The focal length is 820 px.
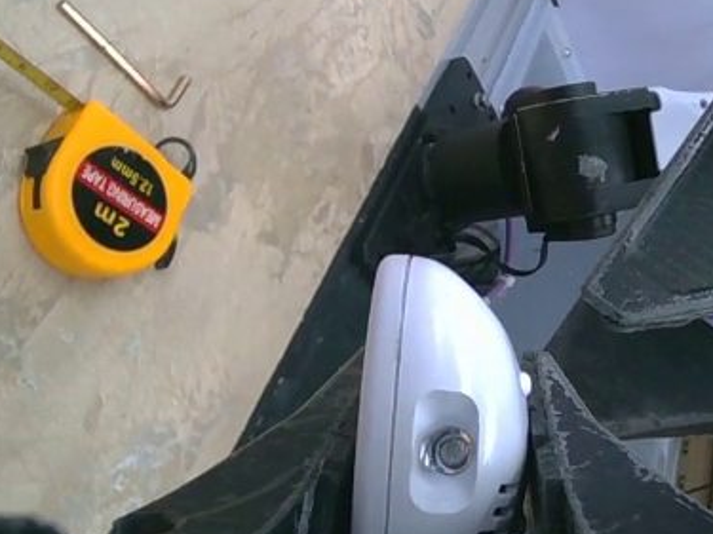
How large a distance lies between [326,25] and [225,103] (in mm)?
98

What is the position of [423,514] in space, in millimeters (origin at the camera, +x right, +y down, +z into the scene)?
(7, 27, 90)

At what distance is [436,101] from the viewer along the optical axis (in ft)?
1.788

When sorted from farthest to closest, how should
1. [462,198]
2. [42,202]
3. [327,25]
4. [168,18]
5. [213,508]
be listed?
[462,198] → [327,25] → [168,18] → [42,202] → [213,508]

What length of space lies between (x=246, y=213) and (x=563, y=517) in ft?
1.069

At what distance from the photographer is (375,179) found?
1.616 feet

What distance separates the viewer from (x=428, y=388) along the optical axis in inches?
3.61

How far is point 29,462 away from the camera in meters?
0.313

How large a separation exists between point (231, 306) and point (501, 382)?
1.002ft

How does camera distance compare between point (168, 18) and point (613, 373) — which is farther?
point (168, 18)

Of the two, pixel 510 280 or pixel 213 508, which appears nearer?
pixel 213 508

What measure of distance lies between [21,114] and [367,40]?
0.768ft

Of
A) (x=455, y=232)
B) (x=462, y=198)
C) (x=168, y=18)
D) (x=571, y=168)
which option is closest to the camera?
(x=168, y=18)

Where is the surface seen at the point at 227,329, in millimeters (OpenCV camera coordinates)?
(-57, 28, 391)

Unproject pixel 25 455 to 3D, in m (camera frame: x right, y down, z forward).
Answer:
(-0.113, 0.065, 0.312)

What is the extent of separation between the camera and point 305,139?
0.444 meters

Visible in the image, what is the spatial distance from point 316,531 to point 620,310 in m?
0.093

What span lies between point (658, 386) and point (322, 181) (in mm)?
261

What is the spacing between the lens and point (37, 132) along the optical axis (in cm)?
32.5

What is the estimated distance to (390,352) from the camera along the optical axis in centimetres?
9.5

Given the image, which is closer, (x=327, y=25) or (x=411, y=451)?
(x=411, y=451)

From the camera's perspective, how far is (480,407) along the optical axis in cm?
9.2

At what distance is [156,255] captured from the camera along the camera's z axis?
336 mm
